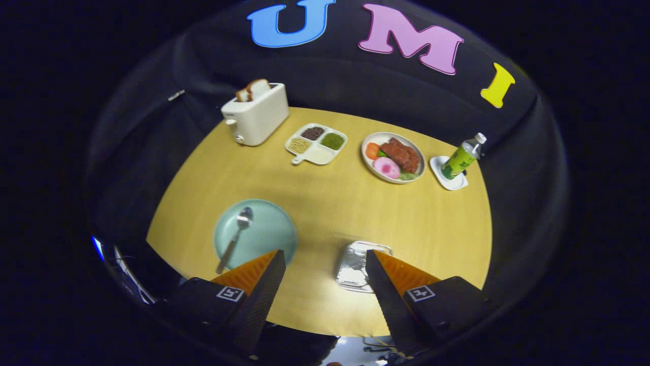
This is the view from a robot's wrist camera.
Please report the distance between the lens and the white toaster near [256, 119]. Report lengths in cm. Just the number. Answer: 40.3
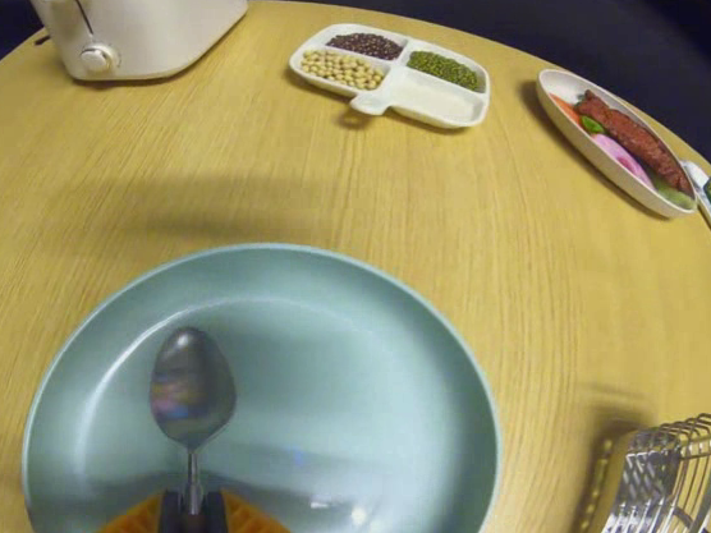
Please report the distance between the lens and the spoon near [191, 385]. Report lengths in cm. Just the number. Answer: 15.5
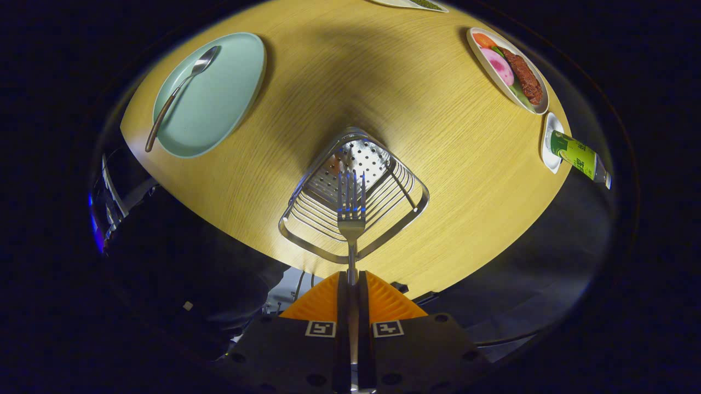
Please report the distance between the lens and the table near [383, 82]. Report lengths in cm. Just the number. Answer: 14.8
